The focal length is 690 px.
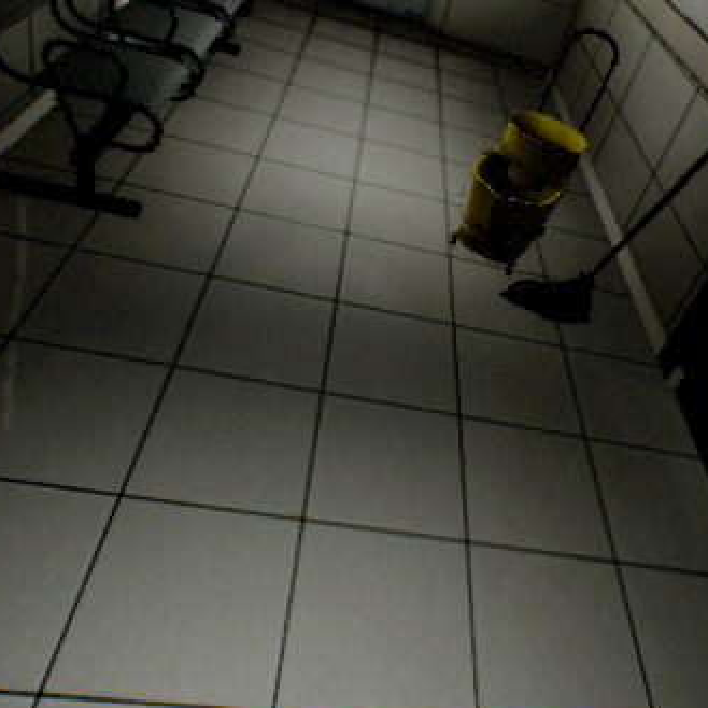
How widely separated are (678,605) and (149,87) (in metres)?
2.71

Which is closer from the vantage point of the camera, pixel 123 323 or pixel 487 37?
pixel 123 323

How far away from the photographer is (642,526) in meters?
2.34

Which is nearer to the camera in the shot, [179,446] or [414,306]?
[179,446]

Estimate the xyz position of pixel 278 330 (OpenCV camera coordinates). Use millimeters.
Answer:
(-265, -105, 2665)

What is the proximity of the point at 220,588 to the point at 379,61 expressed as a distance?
13.3 ft

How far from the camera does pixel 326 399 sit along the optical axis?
2470 millimetres

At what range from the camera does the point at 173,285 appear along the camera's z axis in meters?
2.73

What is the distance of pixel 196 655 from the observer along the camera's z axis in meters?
1.83

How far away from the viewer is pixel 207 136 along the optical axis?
3.56 m

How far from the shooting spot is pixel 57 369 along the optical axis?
2.35 m

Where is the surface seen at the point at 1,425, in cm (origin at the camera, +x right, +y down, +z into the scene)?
(-98, 18, 218)

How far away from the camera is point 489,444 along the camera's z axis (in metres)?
2.46

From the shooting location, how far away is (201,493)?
2.13m

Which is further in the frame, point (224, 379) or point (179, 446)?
point (224, 379)

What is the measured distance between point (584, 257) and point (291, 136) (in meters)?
1.73

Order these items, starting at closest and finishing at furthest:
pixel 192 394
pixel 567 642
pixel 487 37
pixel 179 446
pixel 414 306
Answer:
pixel 567 642
pixel 179 446
pixel 192 394
pixel 414 306
pixel 487 37

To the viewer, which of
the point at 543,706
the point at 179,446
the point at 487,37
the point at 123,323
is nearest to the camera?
the point at 543,706

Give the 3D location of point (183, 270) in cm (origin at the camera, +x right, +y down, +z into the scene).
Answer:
(-64, -35, 280)

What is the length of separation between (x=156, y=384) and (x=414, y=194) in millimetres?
1807

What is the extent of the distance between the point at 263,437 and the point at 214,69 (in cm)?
276

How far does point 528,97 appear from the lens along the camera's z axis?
506 centimetres

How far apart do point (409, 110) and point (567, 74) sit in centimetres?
157
